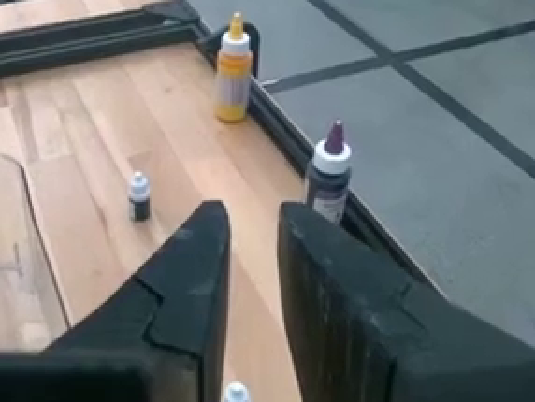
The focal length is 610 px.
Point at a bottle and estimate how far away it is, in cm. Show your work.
Position in the image: (234, 60)
Edge pixels: (229, 122), (238, 14)
Apparent size = √((238 - 229)² + (122 - 14)²) = 108 px
Physical size ≈ 11.5 cm
Depth = focal length × physical size / apparent size = 610 × 11.5 / 108 = 65.0 cm
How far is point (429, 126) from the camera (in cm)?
202.8
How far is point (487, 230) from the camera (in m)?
1.66
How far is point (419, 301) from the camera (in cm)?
6.9
